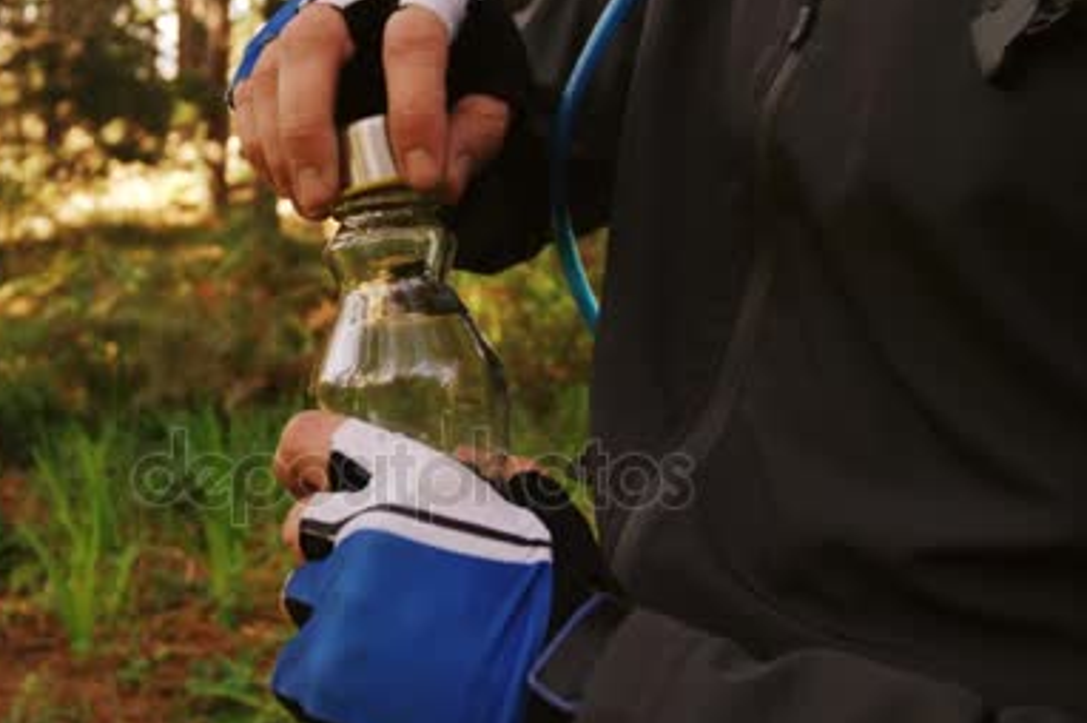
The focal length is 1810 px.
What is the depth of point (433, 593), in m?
0.57
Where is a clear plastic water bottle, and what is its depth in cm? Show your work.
Location: (405, 314)
Edges: (348, 126), (445, 448)
Span in the image = √((445 − 348)² + (448 − 126)²) = 336 px
Real span ≈ 15.2 cm
Distance = focal length × real span / span in the image = 1810 × 15.2 / 336 = 81.9 cm
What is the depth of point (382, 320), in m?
0.81
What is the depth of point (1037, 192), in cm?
53.0
